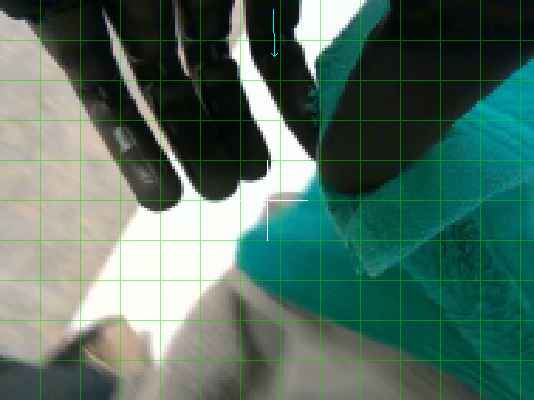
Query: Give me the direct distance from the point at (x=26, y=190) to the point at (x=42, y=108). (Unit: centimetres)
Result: 12 cm
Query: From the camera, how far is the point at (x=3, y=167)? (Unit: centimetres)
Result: 50 cm
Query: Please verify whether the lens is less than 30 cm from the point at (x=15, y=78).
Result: No
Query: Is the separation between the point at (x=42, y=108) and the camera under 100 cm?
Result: Yes
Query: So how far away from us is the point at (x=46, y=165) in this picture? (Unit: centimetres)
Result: 53 cm
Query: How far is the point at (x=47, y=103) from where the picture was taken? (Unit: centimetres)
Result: 52 cm
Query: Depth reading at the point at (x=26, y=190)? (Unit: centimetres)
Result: 52 cm
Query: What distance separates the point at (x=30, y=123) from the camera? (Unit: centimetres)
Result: 51 cm
